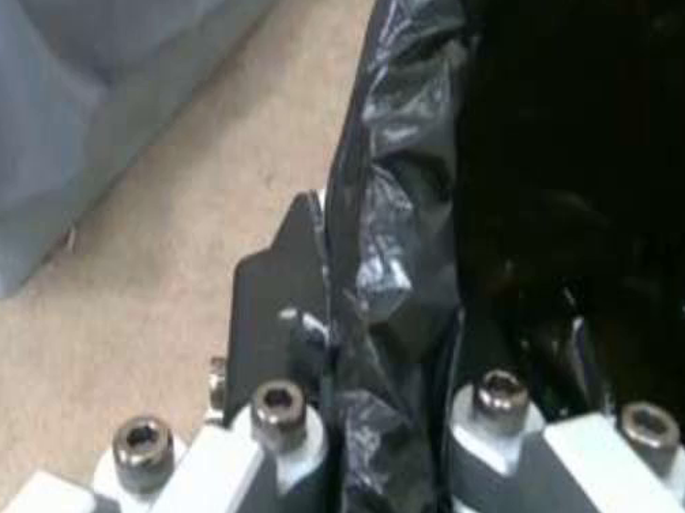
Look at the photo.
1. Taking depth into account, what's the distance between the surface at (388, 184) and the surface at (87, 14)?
48.7 cm
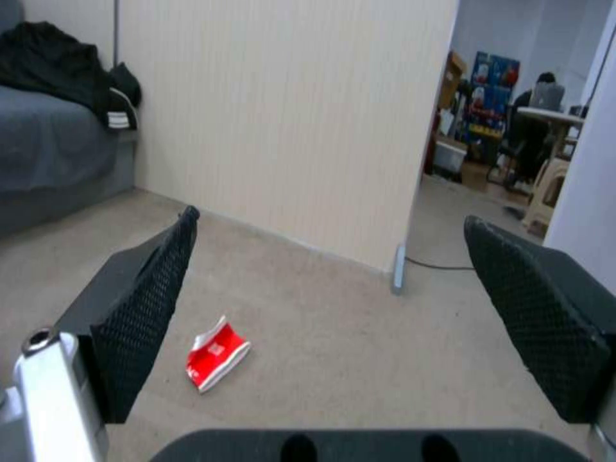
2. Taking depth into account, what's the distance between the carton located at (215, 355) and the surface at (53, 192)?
81.1 cm
